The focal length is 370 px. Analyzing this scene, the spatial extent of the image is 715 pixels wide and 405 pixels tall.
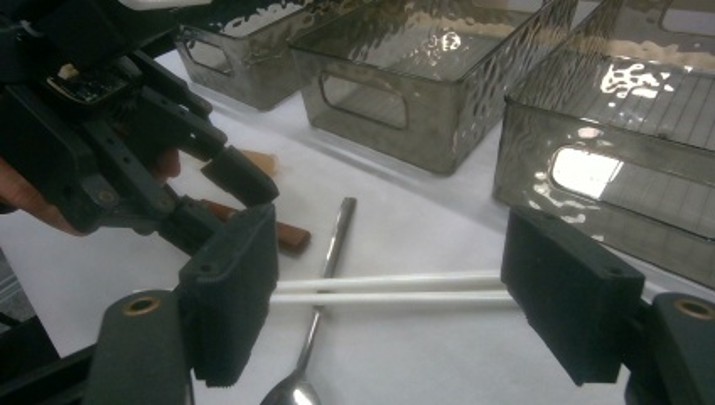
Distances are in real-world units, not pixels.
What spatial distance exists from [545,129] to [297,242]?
6.19 inches

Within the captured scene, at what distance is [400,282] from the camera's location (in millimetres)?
214

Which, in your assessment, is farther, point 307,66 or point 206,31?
point 206,31

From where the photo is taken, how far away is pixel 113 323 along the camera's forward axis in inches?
2.32

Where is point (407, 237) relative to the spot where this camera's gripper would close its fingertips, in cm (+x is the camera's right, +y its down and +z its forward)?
(2.4, 1.6, 12.8)

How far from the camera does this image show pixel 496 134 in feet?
0.999

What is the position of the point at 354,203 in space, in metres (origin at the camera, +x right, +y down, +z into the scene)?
(-0.001, 0.000, 0.265)

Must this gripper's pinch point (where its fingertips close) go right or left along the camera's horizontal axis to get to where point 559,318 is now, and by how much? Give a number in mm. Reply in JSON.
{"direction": "right", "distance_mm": 35}

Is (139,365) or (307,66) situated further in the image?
(307,66)

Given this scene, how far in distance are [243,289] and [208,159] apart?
0.160 meters

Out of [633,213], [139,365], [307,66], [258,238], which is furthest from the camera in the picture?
[307,66]

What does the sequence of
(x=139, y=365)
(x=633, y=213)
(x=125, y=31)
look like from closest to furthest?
(x=139, y=365) → (x=125, y=31) → (x=633, y=213)

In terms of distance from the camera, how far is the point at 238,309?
71 millimetres

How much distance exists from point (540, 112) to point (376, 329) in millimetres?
143

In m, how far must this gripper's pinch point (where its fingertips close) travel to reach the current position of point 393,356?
0.103

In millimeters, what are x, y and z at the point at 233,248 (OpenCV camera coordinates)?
(-25, 9, 74)

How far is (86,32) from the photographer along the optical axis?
0.450ft

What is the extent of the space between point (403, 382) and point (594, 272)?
131 millimetres

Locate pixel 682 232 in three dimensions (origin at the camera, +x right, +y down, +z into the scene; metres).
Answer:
(0.160, 0.014, 0.179)

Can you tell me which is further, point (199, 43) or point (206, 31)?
point (199, 43)

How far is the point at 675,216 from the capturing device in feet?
0.727

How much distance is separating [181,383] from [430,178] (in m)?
0.247

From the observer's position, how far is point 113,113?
0.176m

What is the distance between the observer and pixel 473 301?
0.202 m

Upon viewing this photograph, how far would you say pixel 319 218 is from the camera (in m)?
0.261

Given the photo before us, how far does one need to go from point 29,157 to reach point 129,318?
0.384 feet

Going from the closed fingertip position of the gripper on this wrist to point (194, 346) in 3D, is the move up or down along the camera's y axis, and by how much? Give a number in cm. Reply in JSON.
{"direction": "down", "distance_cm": 2.0}
